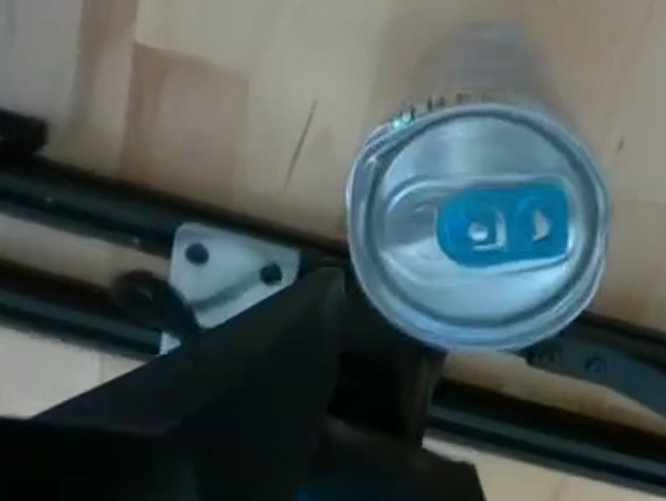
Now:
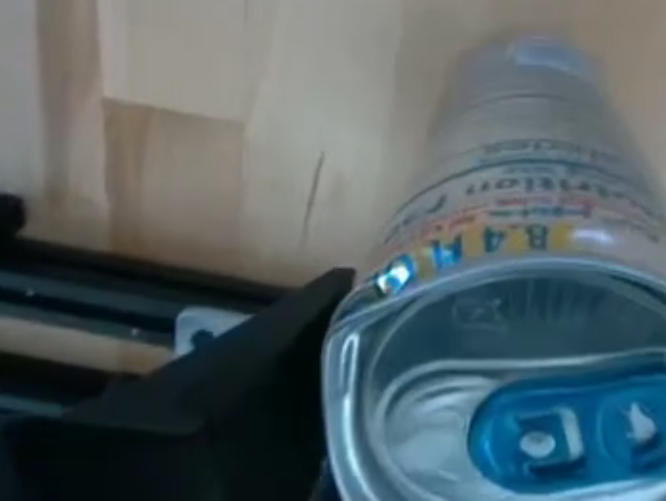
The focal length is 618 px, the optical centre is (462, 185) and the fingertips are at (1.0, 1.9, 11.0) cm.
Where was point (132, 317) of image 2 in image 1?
[134, 228]
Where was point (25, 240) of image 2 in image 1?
[42, 160]
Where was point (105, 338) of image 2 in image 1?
[104, 248]
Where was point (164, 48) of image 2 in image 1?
[192, 7]
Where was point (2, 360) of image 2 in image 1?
[0, 264]
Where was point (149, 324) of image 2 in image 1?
[149, 236]
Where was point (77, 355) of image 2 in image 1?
[70, 266]
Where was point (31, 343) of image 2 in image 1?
[30, 251]
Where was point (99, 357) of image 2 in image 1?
[92, 268]
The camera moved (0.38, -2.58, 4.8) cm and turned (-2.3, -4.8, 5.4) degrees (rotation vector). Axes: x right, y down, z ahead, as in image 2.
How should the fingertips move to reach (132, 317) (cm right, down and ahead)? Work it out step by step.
Match in image 1: (134, 228)
Lens distortion: small
Corrected for the turn = (134, 228) rotated by (2.3, 4.8, -5.4) degrees = (202, 229)
Shift in y = 229 - 317 = -88 px
Pixels from centre = 229 - 185 = 44 px
Depth = (focal length × move down - pixels from centre × move ahead) / shift = (618 × (-2.58) - 44 × 4.8) / (-88) = (-1594.44 - 211.2) / (-88) = -1805.64 / (-88) = 20.5 cm
Right of the camera ≈ -11.1 cm
Down from the camera ≈ 4.4 cm
From the fingertips = (right, down, depth) - fingertips = (-11.1, 4.4, 20.5) - (1.0, 1.9, 11.0) = (-12.1, 2.5, 9.5) cm
Between the fingers? no
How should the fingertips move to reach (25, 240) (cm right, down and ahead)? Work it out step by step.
Match in image 1: (42, 160)
Lens distortion: small
Corrected for the turn = (42, 160) rotated by (2.3, 4.8, -5.4) degrees = (112, 172)
Shift in x = 112 - 25 = 87 px
Pixels from centre = 112 - 462 = -350 px
Depth = (focal length × move right - pixels from centre × move ahead) / shift = (618 × 0.38 - (-350) × 4.8) / 87 = (234.84 - (-1680)) / 87 = 1914.84 / 87 = 22.0 cm
Right of the camera ≈ -15.7 cm
Down from the camera ≈ 2.0 cm
From the fingertips = (right, down, depth) - fingertips = (-15.7, 2.0, 22.0) - (1.0, 1.9, 11.0) = (-16.7, 0.1, 11.0) cm
Between the fingers? no
